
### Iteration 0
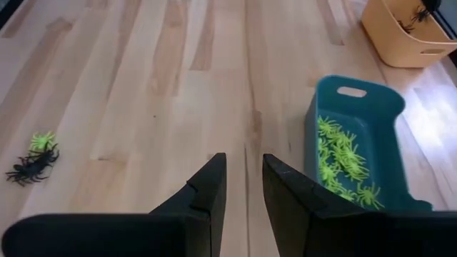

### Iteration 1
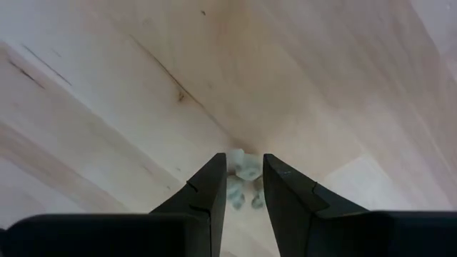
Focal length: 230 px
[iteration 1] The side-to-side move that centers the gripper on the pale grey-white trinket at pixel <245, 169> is 0.1cm to the left.

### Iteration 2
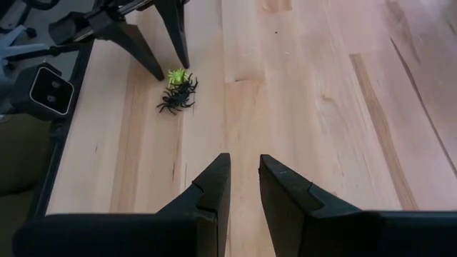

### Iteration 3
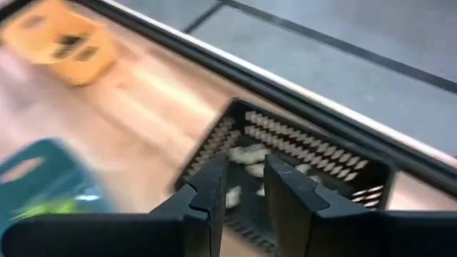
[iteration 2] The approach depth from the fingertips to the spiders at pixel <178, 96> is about 15.4cm.
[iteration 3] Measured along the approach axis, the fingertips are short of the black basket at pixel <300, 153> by 11.6cm.
